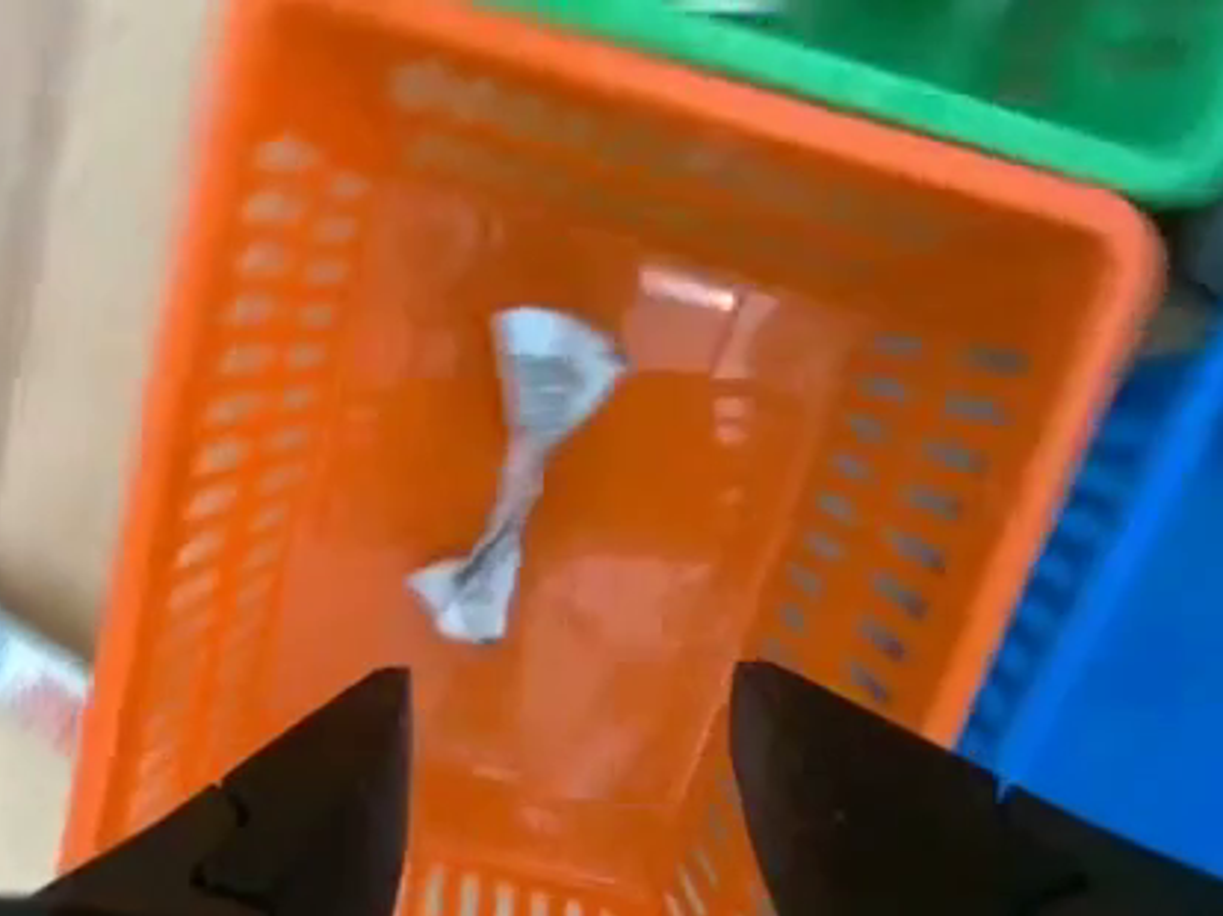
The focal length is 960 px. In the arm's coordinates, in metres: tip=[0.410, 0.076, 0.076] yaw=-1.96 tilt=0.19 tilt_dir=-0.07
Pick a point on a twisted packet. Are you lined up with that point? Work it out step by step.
Twisted packet: pixel (512, 471)
Spot straight below the gripper: (556, 570)
Gap right in the image ≈ -0.009 m
Gap up in the image ≈ 0.019 m
Image right, in the arm's axes = (cos(yaw), sin(yaw)) = (cos(-1.96), sin(-1.96)) = (-0.379, -0.925)
Image up, in the arm's axes = (-sin(yaw), cos(yaw)) = (0.925, -0.379)
Move = gap right × image right + gap up × image up = -0.009 × (-0.379, -0.925) + 0.019 × (0.925, -0.379) = (0.021, 0.001) m
Goal = tip + move = (0.410, 0.076) + (0.021, 0.001) = (0.431, 0.077) m
Distance to move = √(0.021² + 0.001²) = 0.021 m
Lined up (within 0.02 m)? 0.021 ≥ 0.02, so no
